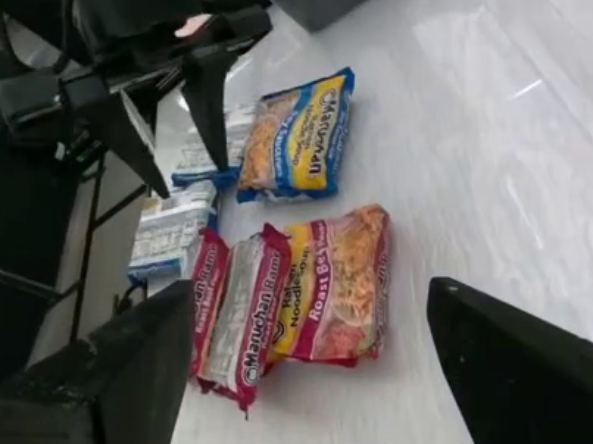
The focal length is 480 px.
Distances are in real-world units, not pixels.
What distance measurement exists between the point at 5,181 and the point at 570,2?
2.823 meters

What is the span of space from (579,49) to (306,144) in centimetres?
21.9

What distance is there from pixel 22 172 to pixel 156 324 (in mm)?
3001

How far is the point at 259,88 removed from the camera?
59.0cm

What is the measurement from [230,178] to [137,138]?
0.728 ft

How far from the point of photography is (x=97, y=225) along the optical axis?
99.38 inches

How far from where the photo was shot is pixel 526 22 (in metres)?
0.387

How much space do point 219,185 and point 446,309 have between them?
448mm

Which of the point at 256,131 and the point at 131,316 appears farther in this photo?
the point at 256,131

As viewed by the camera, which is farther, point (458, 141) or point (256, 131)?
point (256, 131)

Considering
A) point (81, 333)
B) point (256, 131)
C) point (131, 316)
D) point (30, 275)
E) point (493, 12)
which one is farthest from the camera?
point (30, 275)

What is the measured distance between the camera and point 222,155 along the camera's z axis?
0.330 metres

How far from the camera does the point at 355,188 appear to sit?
1.394ft

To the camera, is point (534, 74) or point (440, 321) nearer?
point (440, 321)

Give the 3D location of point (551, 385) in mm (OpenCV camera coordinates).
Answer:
(36, 23, 69)

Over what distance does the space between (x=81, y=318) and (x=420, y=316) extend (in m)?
2.222

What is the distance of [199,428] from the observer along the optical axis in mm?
416

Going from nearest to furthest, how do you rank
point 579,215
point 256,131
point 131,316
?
point 131,316 → point 579,215 → point 256,131

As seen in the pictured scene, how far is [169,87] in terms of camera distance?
73.9 centimetres

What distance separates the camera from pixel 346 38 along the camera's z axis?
522 mm

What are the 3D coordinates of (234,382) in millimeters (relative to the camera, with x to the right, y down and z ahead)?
(-45, 114, 336)

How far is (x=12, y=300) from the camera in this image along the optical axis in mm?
2308

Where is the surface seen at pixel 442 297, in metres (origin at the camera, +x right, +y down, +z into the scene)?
(0.030, 0.016, 0.100)
